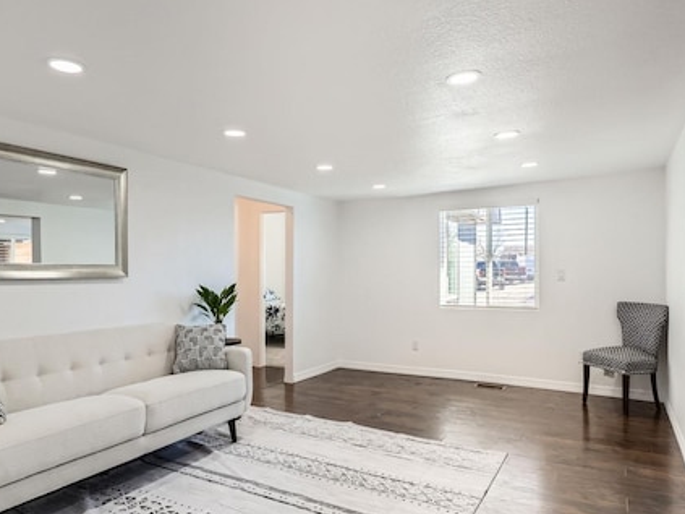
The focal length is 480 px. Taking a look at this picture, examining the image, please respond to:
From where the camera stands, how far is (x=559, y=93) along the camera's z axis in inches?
107

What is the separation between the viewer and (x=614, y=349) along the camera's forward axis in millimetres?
4632

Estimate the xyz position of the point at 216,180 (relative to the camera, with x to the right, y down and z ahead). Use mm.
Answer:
(-1216, -719, 4660)

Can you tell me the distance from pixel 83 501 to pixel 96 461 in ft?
1.03

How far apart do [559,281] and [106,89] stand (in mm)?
4687

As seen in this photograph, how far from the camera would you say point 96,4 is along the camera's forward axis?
5.80ft

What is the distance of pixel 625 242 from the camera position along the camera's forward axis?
16.4 ft

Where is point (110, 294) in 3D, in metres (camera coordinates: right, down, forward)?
(-1.77, 0.29, 3.64)

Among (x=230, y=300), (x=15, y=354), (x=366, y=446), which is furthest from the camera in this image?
(x=230, y=300)

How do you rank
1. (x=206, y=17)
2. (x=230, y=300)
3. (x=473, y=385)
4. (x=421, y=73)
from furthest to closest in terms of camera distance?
(x=473, y=385) > (x=230, y=300) > (x=421, y=73) > (x=206, y=17)

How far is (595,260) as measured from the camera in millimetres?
5144

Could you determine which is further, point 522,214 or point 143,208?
point 522,214

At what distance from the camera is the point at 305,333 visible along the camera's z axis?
19.5 feet

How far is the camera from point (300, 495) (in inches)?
109

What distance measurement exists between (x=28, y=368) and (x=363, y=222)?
14.6 feet

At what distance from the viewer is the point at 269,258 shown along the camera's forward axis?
8.80 metres

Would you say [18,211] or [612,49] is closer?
[612,49]

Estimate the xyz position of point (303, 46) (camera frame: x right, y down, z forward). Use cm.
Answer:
(-17, -90, 213)

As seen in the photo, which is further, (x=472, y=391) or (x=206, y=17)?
(x=472, y=391)

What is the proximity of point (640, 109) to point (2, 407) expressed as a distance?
158 inches

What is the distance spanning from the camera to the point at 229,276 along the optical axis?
4785 millimetres

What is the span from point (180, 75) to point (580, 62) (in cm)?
190

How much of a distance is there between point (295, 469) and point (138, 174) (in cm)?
259
